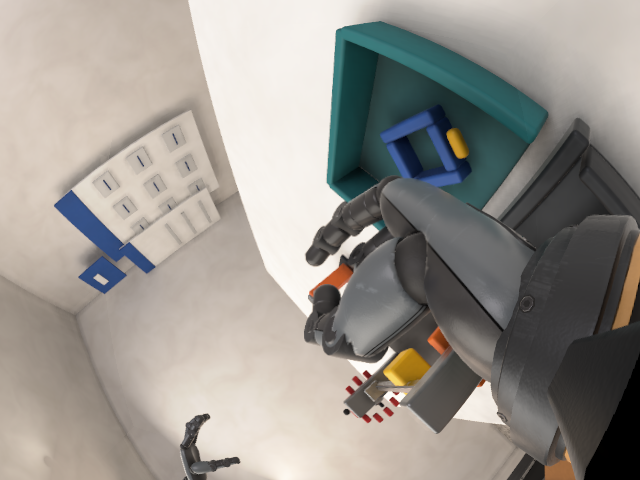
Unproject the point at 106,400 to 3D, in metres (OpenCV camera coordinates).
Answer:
(-2.328, 1.750, 2.003)

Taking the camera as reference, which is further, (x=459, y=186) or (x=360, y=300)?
(x=459, y=186)

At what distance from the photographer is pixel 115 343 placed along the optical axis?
93.21 inches

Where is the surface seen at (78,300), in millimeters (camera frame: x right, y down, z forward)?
(-2947, 738, 2399)

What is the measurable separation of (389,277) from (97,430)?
3110 millimetres

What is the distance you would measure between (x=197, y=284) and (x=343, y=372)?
177.8 cm

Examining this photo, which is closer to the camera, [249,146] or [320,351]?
[249,146]

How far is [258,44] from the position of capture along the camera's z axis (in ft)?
0.98

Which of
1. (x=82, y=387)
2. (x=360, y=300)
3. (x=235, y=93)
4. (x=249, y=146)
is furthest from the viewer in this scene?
(x=82, y=387)

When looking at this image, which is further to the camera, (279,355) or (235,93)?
(279,355)

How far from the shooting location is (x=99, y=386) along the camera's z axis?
2059mm

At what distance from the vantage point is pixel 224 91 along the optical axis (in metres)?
0.47

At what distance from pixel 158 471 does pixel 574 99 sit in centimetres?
341.6

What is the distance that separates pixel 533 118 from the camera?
0.10 metres

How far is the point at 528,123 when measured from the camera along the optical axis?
101mm

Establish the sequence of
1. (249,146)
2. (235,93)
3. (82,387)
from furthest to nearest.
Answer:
1. (82,387)
2. (249,146)
3. (235,93)

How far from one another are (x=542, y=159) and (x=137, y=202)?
2805 millimetres

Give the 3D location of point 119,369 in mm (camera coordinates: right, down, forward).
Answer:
(-2200, 1421, 2231)

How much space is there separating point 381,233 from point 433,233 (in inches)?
3.09

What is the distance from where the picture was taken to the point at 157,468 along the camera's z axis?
5.744 ft

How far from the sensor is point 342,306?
104 millimetres

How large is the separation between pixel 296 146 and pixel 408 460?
9.364 ft

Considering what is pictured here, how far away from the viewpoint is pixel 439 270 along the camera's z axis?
0.07 m
